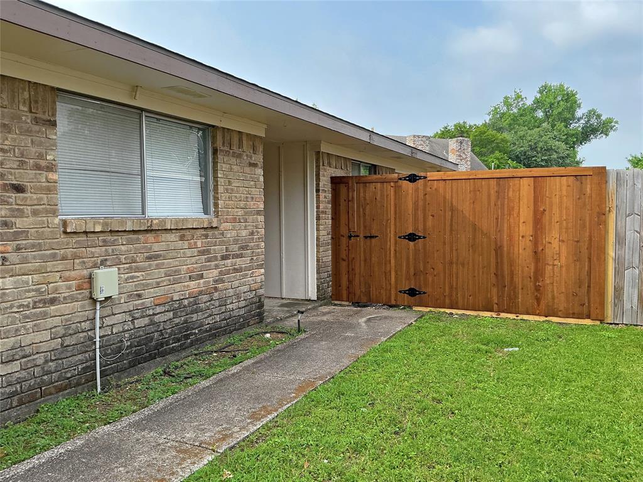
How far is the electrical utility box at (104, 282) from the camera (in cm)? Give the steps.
Endpoints: (104, 268), (103, 299)
True span ≈ 24.9 cm
Span in pixels = sqrt((104 - 103)^2 + (299 - 268)^2) = 31 px
Focal length ≈ 540 px
Depth = focal length * true span / span in pixels = 540 * 24.9 / 31 = 433.7 cm
